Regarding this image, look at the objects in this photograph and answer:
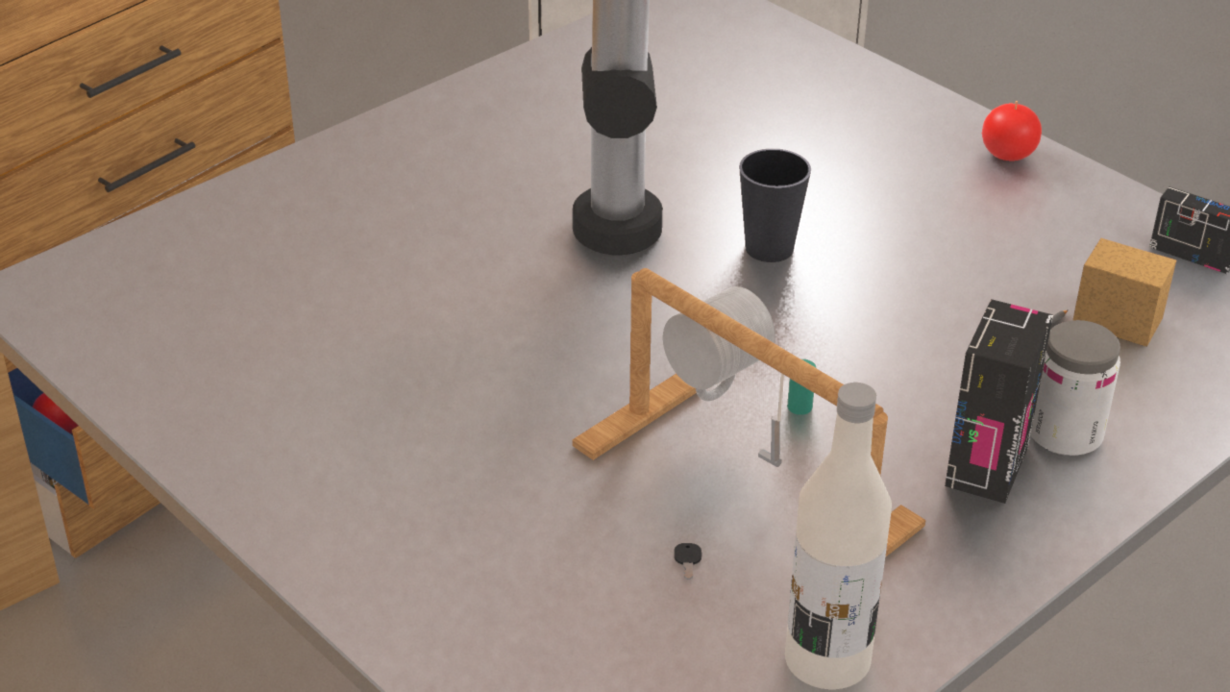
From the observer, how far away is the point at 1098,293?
2005mm

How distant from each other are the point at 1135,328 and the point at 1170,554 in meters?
1.22

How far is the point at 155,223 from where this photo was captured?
2.18 metres

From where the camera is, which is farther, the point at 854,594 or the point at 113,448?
the point at 113,448

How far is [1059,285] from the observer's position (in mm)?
2098

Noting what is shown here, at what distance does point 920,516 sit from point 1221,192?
242.9cm

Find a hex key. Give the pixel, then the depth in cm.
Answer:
(774,444), 176.5 cm

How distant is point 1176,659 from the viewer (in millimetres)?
2929

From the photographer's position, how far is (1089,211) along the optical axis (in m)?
2.21

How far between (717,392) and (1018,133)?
2.052ft

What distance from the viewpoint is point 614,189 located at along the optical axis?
2.10 meters

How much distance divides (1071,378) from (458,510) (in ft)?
1.98

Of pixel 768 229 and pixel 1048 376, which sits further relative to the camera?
pixel 768 229

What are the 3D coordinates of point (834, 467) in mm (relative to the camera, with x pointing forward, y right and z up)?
(1510, 176, -97)

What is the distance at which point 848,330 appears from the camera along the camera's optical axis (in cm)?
203.2

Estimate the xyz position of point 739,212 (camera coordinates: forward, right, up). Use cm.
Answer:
(220.6, 14.6, 15.6)

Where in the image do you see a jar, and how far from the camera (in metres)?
(1076, 387), 1.815 metres

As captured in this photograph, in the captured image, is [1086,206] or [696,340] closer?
[696,340]

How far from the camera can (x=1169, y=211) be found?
2.12 m
